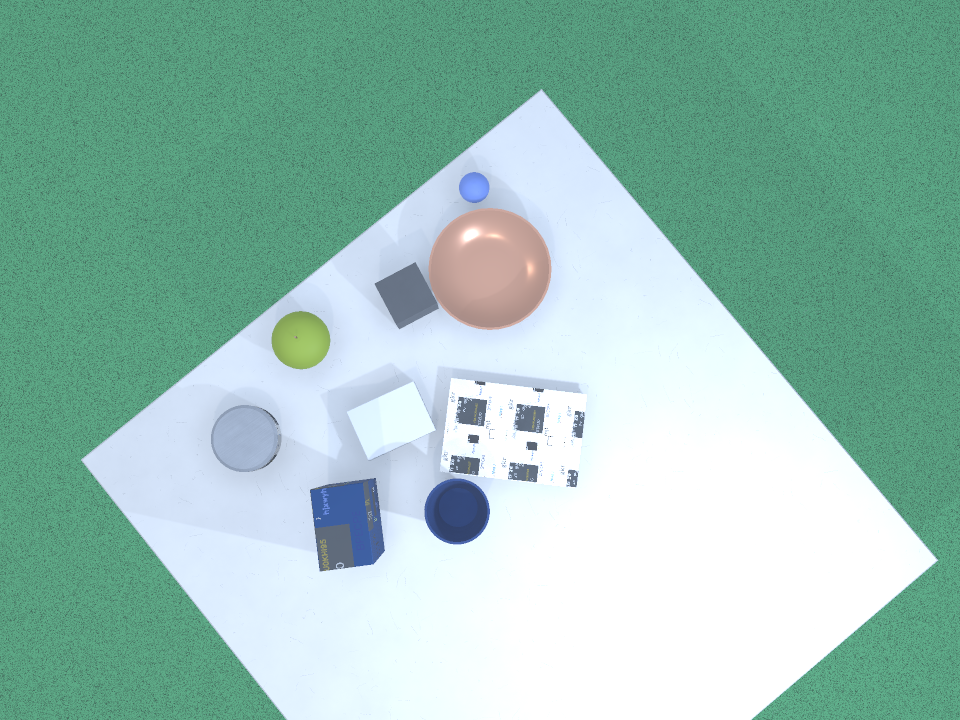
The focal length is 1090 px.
Operator: Please check if the bowl's width goes beyond 0.9 feet. Answer yes or no.
Robot: no
Operator: Can you tell whether the cup is broader than 0.33 feet? Answer yes or no.
Robot: no
Operator: Tell me if the can is wider than 0.51 feet. Answer yes or no.
Robot: no
